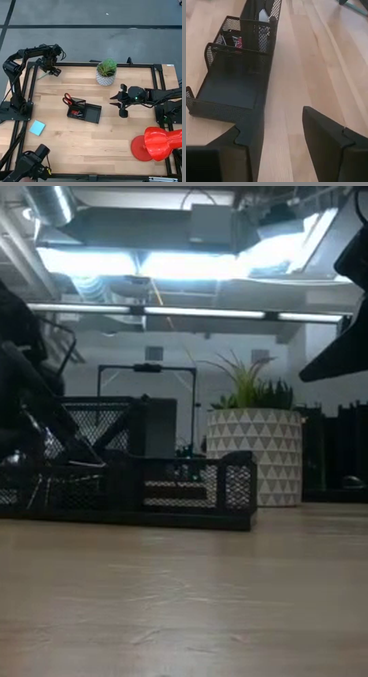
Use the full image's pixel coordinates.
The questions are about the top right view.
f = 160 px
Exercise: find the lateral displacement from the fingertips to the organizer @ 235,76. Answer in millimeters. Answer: Just about 67 millimeters left.
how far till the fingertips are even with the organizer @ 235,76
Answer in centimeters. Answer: The organizer @ 235,76: 17.3 centimeters.
